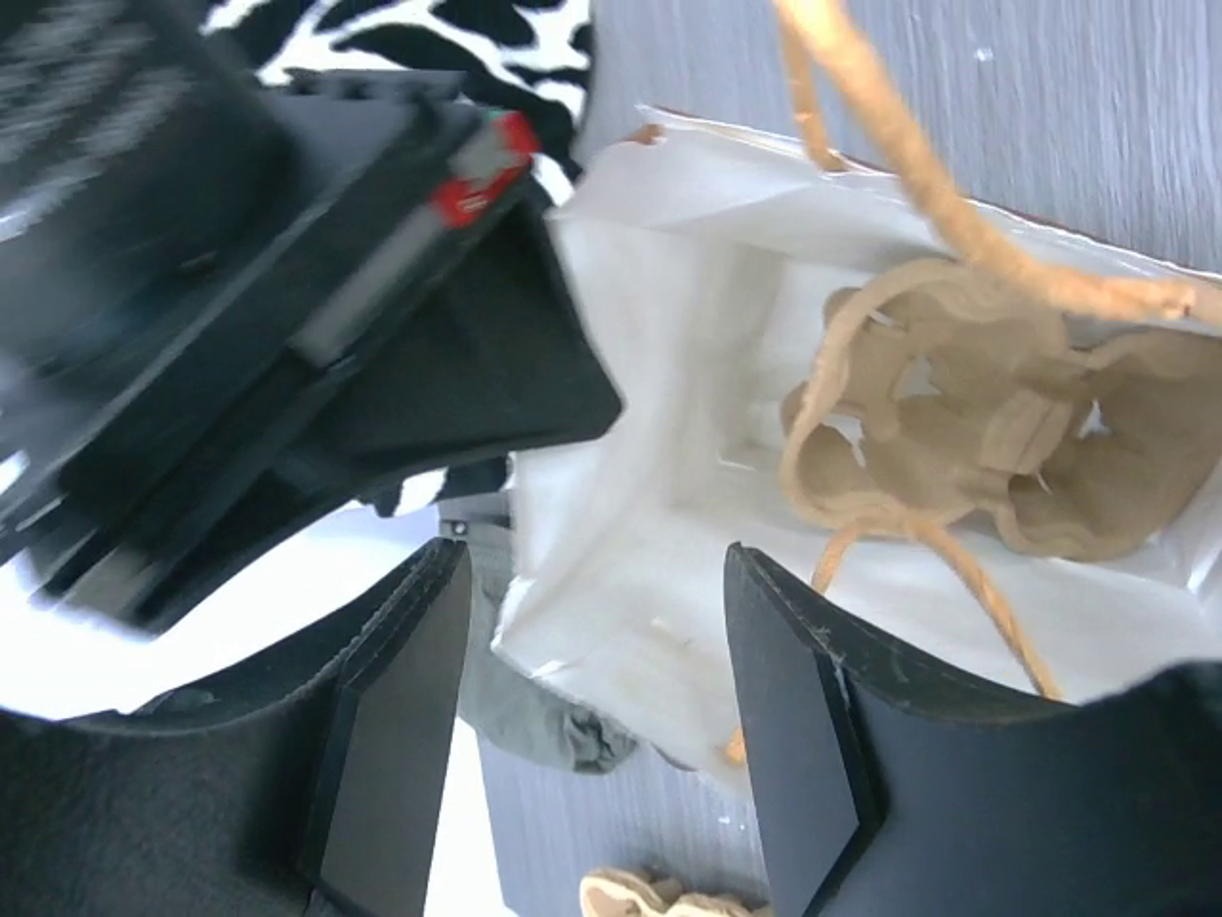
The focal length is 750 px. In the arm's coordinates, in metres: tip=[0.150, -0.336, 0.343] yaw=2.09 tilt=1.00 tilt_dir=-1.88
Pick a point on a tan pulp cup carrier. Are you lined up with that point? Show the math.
Tan pulp cup carrier: pixel (993, 430)
Going straight down, the gripper lands at: (995, 432)
Gap right in the picture: about -0.001 m
Gap up in the picture: about 0.000 m
Picture right, in the arm's axes = (cos(yaw), sin(yaw)) = (cos(2.09), sin(2.09)) = (-0.496, 0.868)
Picture up, in the arm's axes = (-sin(yaw), cos(yaw)) = (-0.868, -0.496)
Move = gap right * picture right + gap up * picture up = -0.001 * (-0.496, 0.868) + 0.000 * (-0.868, -0.496) = (0.000, -0.001) m
Goal = tip + move = (0.150, -0.336) + (0.000, -0.001) = (0.150, -0.337) m
Length of the move = sqrt(0.000^2 + (-0.001)^2) = 0.001 m
Lined up (within 0.02 m)? 0.001 < 0.02, so yes
